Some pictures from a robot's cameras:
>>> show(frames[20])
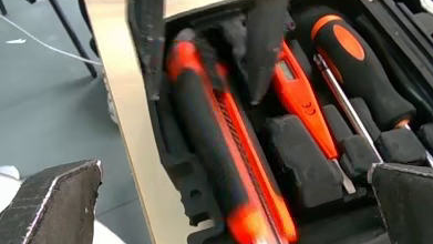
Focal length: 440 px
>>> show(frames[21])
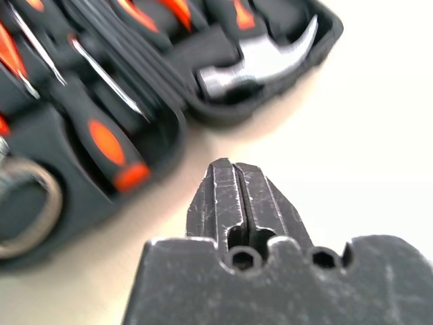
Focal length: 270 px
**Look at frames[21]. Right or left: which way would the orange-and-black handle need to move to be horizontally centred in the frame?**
right

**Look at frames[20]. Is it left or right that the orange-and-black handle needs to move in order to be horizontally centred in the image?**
left

